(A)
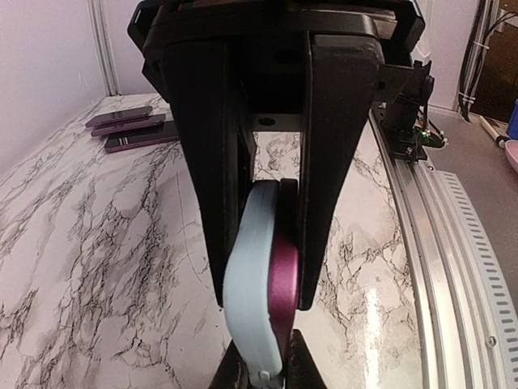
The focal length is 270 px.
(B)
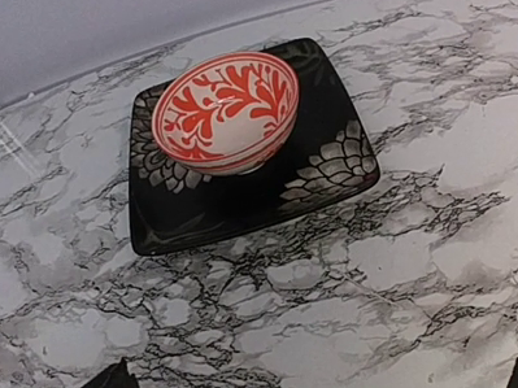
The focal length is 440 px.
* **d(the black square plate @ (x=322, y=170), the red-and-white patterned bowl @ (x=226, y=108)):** 10 cm.
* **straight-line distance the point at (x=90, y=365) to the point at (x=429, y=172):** 30 cm.
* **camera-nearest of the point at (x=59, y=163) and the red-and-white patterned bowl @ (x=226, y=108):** The red-and-white patterned bowl @ (x=226, y=108).
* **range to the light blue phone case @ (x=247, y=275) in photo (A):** 6 cm.
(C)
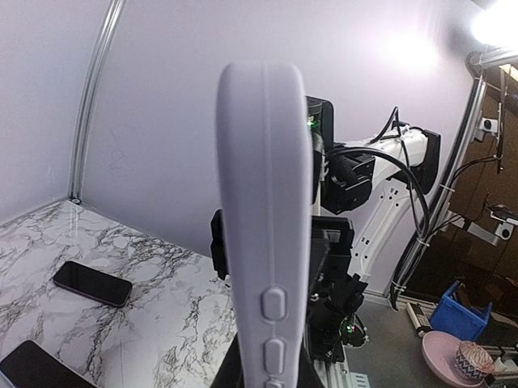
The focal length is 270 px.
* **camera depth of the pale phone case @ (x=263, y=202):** 4 cm.
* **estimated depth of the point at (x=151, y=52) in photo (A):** 7 cm.
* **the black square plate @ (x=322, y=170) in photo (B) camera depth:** 33 cm.
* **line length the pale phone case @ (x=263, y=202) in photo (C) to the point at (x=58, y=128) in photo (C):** 79 cm.
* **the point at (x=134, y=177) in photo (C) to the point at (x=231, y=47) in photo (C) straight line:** 44 cm.
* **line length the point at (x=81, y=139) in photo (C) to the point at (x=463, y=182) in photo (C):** 108 cm.
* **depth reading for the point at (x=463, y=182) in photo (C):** 60 cm.
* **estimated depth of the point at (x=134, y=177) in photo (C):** 71 cm.
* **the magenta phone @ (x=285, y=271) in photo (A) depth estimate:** 7 cm.
